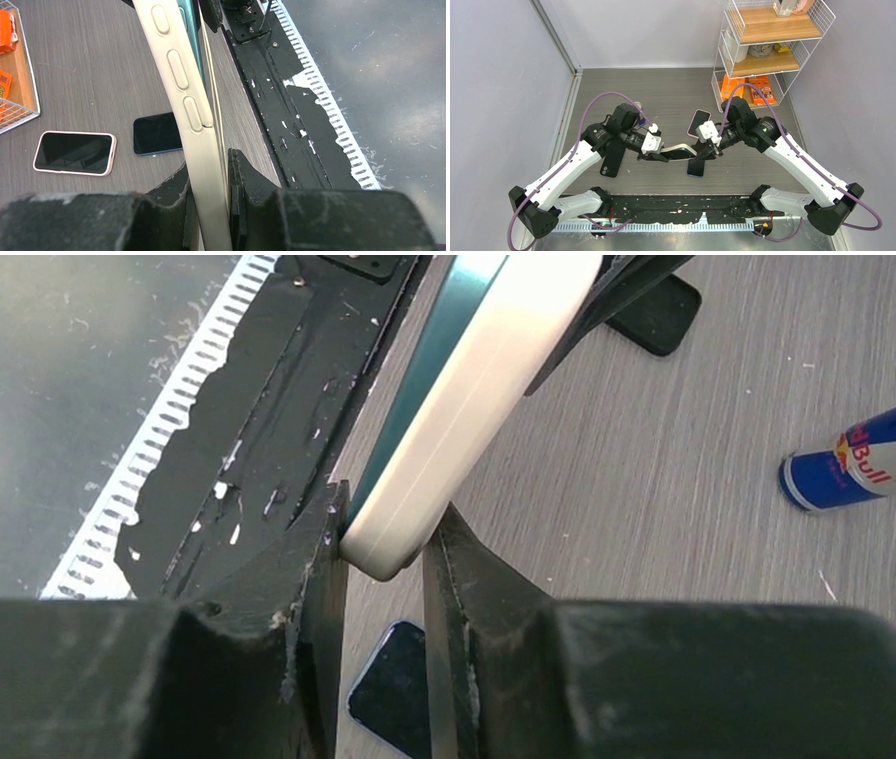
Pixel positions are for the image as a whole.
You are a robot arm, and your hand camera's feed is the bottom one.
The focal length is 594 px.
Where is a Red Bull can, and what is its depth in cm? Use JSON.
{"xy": [886, 451], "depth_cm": 37.0}
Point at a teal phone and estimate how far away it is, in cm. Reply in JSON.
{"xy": [448, 313], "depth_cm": 10.5}
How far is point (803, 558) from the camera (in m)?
0.446
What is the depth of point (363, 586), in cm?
40.6
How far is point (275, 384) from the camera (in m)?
0.447
